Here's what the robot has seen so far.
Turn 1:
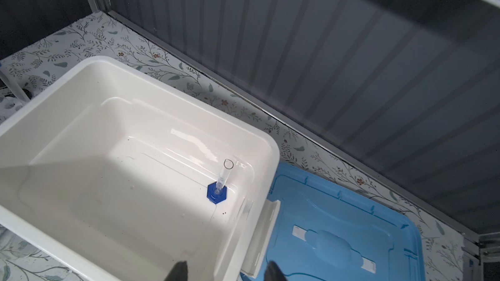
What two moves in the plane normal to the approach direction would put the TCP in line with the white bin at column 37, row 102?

left 24.7 centimetres, then up 1.8 centimetres

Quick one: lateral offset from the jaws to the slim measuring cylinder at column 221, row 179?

left 0.7 centimetres

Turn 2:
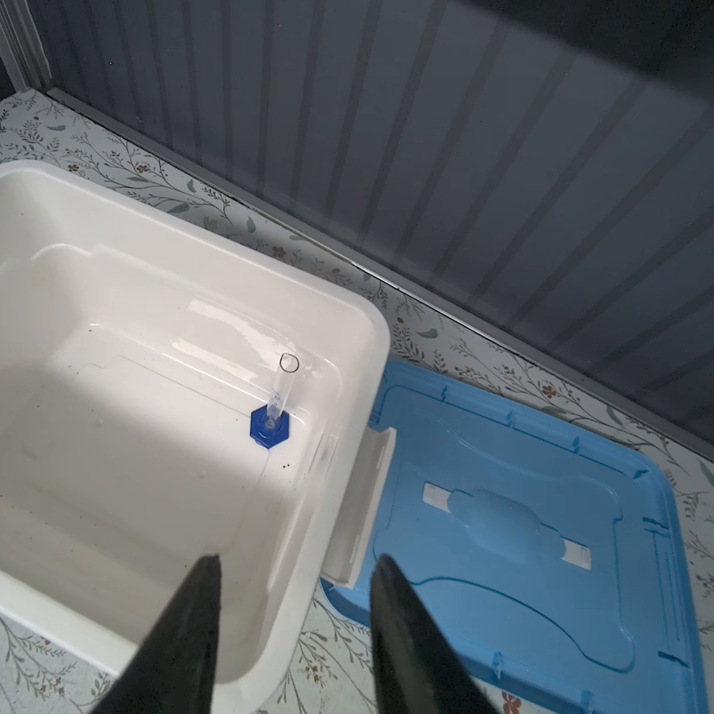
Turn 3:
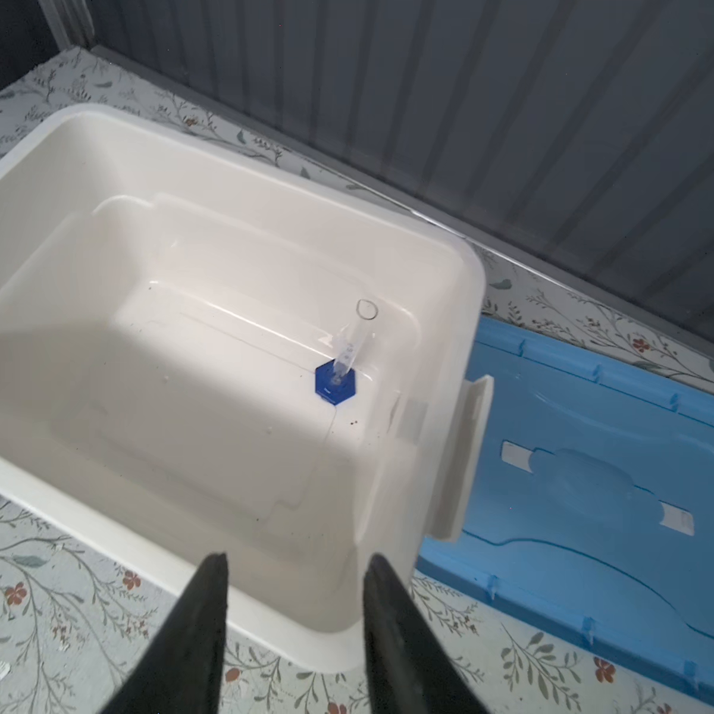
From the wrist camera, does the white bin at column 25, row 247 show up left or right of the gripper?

left

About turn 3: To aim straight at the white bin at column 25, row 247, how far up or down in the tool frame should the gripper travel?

up 1.7 centimetres

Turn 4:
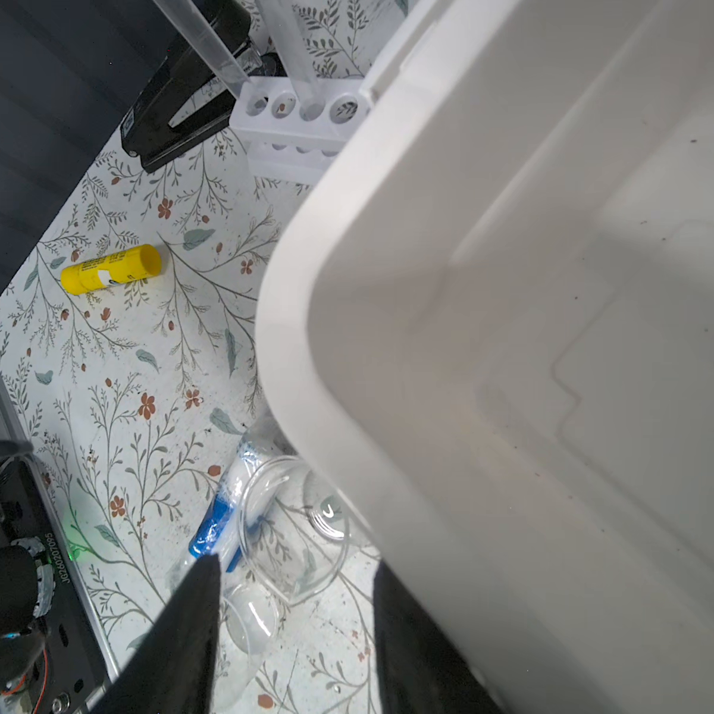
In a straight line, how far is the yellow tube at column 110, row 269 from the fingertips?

about 31.1 centimetres

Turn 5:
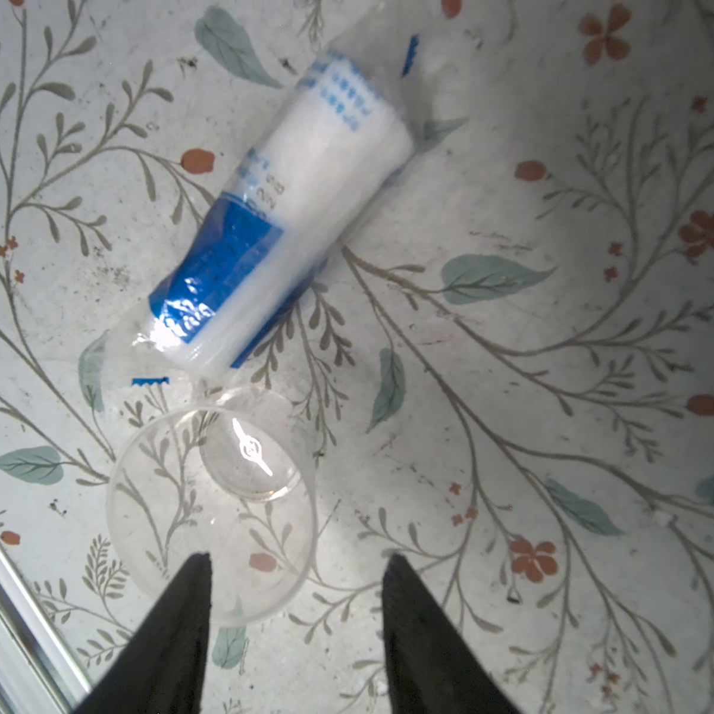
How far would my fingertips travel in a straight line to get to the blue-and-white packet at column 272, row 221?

about 8.0 centimetres

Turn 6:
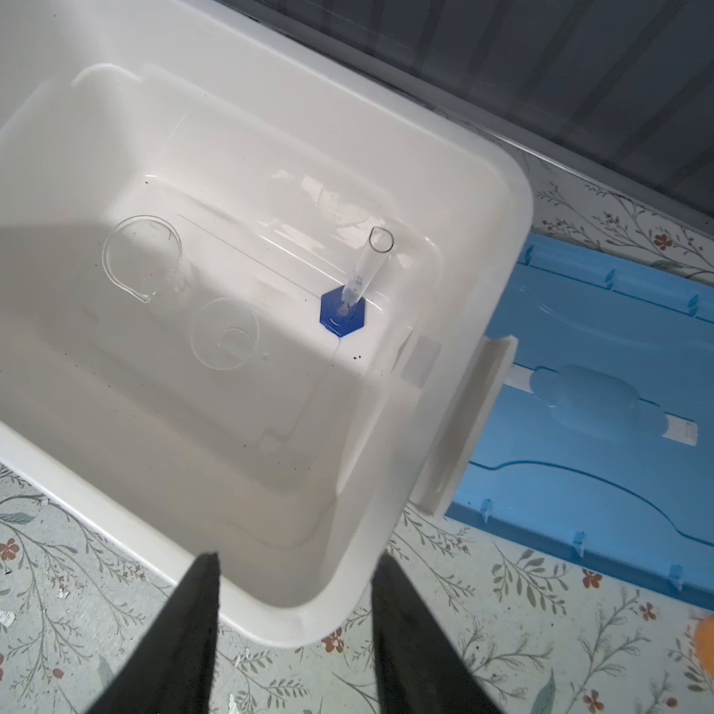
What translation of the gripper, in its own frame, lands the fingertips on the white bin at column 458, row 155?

right 8.5 centimetres, then up 7.8 centimetres, then forward 16.1 centimetres

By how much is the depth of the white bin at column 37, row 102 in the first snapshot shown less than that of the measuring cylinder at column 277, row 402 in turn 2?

10.6 centimetres

